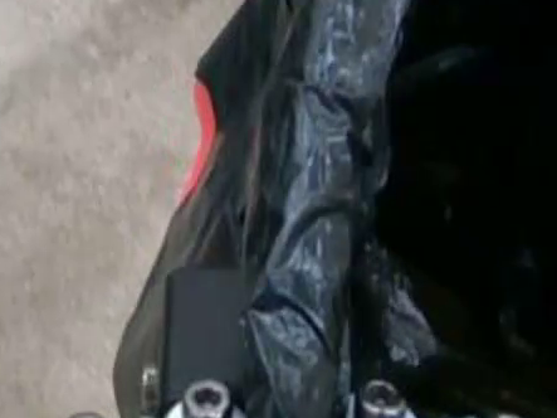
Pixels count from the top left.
Tell me which of pixel (49, 145) and pixel (54, 15) is more distant from the lens.
1: pixel (54, 15) 2: pixel (49, 145)
1: pixel (54, 15)
Give me the range from the camera to pixel (59, 315).
1: 113mm 2: 467mm 3: 230mm 4: 56mm
2: 467mm
What distance separates pixel (77, 312) from the camera?
1: 83mm 2: 266mm 3: 148mm 4: 475mm
4: 475mm
I want to know how far pixel (64, 268) is from the camera.
1: 260mm 2: 492mm 3: 1768mm 4: 933mm
2: 492mm
At what distance from the camera does pixel (148, 188) appear?
1: 1241mm 2: 586mm
2: 586mm
Could you check if pixel (164, 112) is closer to the camera than 900mm?
1: Yes 2: No
1: Yes
